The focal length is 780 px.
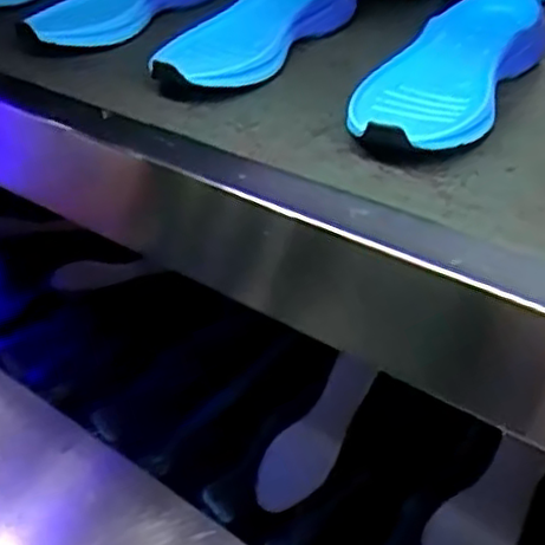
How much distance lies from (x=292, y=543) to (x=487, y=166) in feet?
1.607

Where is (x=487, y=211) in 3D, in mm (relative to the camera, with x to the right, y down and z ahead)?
(129, -37, 478)

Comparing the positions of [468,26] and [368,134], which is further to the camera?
[468,26]

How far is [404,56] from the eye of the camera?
60.8cm

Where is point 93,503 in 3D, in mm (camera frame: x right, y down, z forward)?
(-196, 253, 837)

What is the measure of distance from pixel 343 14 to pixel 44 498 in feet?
1.962

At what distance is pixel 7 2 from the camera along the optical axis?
861 mm

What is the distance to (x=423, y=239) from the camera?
0.446 m

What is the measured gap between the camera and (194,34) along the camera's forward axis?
0.697 m

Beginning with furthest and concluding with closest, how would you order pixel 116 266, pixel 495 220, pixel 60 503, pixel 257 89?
pixel 116 266 > pixel 60 503 > pixel 257 89 > pixel 495 220

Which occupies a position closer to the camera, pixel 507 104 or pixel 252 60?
pixel 507 104

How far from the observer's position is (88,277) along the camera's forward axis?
1.059m

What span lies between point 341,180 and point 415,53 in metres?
0.160

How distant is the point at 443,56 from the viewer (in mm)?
621

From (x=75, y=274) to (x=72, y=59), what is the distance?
406 mm

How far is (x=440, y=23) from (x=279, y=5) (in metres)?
0.170

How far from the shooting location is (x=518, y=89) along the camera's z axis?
0.614 meters

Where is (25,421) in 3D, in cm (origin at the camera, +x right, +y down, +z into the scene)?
(-30.4, 18.3, 93.5)

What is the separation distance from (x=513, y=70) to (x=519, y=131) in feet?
0.260

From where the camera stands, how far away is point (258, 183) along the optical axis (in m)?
0.506

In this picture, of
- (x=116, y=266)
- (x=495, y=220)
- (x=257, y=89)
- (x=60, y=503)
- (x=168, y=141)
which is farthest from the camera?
(x=116, y=266)

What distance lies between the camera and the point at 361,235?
1.474 ft
